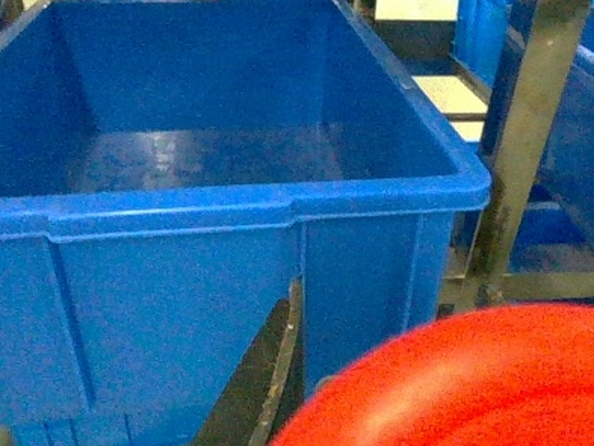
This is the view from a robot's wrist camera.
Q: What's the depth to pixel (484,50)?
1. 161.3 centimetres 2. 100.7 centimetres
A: 2
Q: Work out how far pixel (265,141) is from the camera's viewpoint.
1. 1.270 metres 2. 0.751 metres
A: 2
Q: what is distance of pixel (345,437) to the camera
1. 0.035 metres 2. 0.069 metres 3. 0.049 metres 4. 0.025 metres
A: 2
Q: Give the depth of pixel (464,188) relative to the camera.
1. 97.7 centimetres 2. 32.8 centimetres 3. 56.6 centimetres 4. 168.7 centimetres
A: 2
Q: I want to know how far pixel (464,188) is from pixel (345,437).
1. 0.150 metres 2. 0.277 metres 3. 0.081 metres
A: 2
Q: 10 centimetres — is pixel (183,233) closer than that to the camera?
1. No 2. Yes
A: 1
